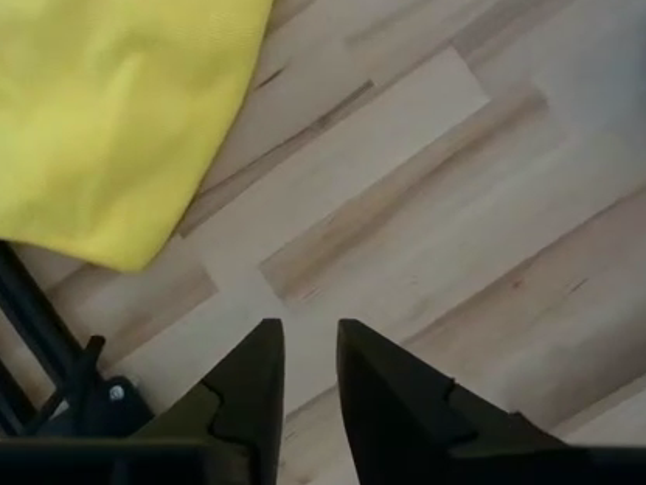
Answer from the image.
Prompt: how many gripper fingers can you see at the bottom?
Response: two

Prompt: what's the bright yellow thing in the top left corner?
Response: a piece of cloth

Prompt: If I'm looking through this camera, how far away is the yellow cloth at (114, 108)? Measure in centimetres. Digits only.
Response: 29.2

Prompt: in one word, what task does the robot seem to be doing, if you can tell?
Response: unclear

